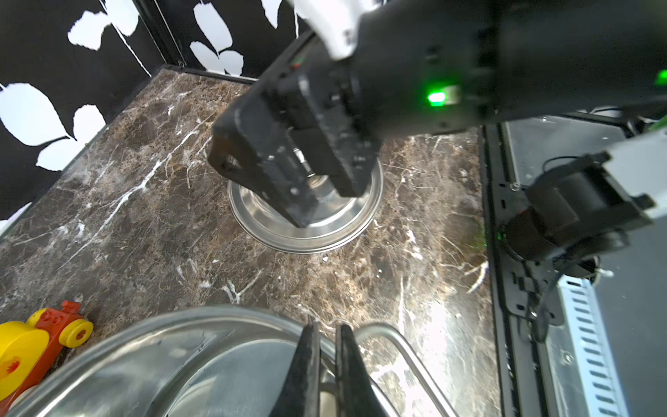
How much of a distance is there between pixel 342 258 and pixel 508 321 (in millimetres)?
225

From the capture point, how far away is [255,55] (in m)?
0.557

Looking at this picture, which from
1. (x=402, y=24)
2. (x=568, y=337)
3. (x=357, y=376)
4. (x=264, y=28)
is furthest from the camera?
(x=264, y=28)

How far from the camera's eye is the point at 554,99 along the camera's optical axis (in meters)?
0.077

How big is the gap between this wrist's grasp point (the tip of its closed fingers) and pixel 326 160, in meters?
0.070

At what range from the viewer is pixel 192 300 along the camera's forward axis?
1.016ft

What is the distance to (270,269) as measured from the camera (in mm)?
330

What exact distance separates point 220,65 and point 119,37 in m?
0.197

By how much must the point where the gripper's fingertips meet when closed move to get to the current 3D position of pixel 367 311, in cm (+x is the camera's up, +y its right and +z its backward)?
(-8.3, 5.1, -20.9)

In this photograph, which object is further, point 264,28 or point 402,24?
point 264,28

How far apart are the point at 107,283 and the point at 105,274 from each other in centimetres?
1.4

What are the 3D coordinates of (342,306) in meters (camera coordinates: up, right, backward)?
(-0.129, 0.018, -0.308)

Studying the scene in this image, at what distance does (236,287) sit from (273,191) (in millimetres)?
257

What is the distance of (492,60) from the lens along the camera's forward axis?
0.253 ft

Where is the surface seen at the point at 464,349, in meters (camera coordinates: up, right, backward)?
(-0.169, 0.168, -0.286)

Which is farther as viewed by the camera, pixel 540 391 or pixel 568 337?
pixel 568 337

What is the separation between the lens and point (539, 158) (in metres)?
0.427

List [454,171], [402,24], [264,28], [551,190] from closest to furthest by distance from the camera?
[402,24], [551,190], [454,171], [264,28]

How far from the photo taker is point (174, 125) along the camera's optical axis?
46.3cm

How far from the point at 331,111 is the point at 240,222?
303mm

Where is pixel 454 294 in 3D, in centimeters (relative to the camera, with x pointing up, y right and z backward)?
(-11.7, 17.2, -31.5)

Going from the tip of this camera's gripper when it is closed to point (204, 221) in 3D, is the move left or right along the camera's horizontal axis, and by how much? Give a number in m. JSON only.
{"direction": "left", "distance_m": 0.192}

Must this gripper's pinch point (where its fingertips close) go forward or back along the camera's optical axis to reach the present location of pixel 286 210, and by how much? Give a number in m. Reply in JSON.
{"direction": "forward", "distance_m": 0.023}

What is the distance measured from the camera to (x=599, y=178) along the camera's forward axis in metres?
0.224

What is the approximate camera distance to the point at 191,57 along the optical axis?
1.986 ft

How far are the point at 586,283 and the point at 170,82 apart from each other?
2.697ft
